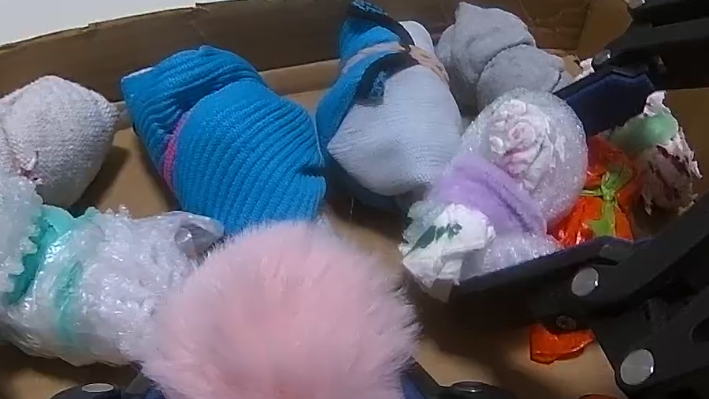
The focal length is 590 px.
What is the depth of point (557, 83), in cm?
20.5
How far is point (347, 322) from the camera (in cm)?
12.0
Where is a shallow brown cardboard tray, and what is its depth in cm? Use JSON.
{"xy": [571, 17], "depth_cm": 25.9}
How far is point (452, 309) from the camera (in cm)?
18.3
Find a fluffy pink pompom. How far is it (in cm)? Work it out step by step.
Position in the image: (282, 348)
Edge pixels: (151, 349), (399, 380)
Span in the image = √((399 − 151)² + (380 − 349)²) = 250 px
Physical span ≈ 5.4 cm
Distance = focal length × physical span / span in the image = 590 × 5.4 / 250 = 12.7 cm
